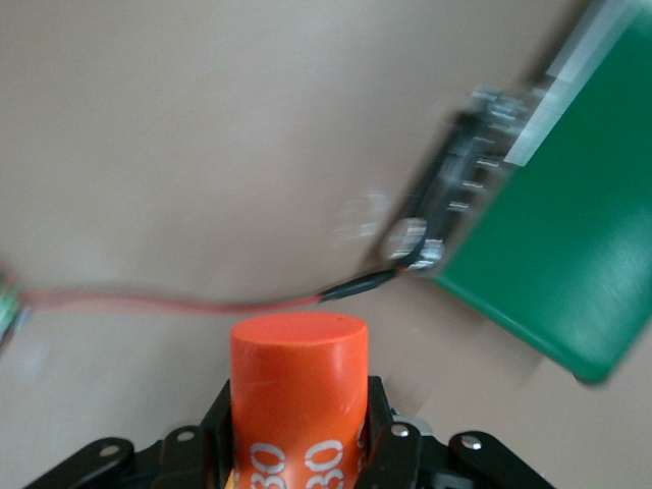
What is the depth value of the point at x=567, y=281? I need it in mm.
Approximately 241 mm.

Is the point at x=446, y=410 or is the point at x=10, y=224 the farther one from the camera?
The point at x=446, y=410.

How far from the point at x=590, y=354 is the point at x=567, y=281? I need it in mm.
Approximately 56 mm.

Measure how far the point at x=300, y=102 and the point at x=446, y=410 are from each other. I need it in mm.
Approximately 268 mm.

